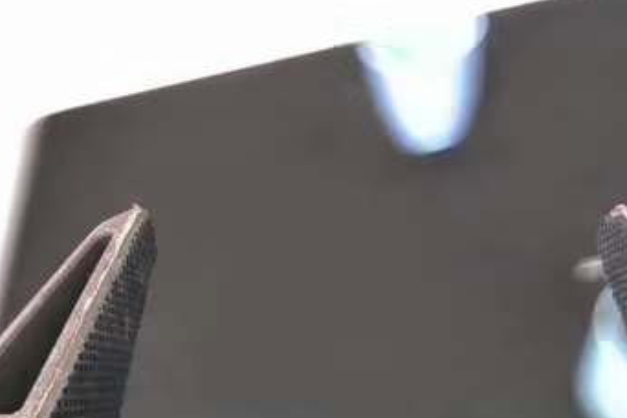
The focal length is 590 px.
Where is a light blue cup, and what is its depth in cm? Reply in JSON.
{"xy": [420, 65], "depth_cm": 40.7}
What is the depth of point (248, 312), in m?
0.453
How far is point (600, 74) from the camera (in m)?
0.493
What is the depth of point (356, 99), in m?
0.554
